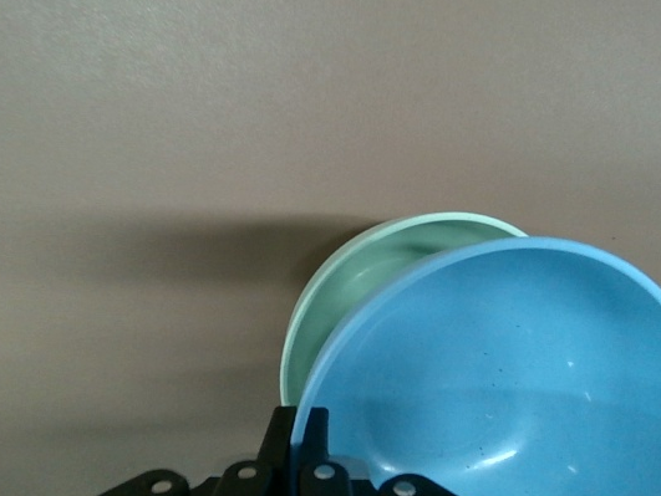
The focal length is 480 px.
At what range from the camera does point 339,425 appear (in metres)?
0.165

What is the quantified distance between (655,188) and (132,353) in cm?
28.9

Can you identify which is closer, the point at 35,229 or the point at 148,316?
the point at 35,229

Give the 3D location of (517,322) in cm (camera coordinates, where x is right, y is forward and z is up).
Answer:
(6.2, 16.1, -2.5)

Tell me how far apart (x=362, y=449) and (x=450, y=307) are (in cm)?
6.0

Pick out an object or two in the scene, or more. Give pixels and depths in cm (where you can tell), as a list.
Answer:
- green bowl (356, 287)
- blue bowl (512, 388): 16.9 cm

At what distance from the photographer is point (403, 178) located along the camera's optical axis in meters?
0.233

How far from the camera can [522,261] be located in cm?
14.7

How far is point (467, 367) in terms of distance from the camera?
0.169 meters

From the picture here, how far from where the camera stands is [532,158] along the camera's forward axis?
0.246 metres

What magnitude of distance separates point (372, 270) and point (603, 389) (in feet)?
0.325

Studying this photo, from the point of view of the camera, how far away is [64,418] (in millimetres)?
223

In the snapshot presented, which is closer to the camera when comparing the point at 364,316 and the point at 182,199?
the point at 364,316

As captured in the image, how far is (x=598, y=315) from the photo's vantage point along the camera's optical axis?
0.149 meters

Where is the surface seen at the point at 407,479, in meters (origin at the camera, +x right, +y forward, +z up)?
(0.018, 0.111, -0.054)

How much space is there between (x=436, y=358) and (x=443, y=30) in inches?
5.83

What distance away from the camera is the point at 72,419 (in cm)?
22.4

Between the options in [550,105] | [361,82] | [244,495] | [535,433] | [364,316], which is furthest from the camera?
[550,105]
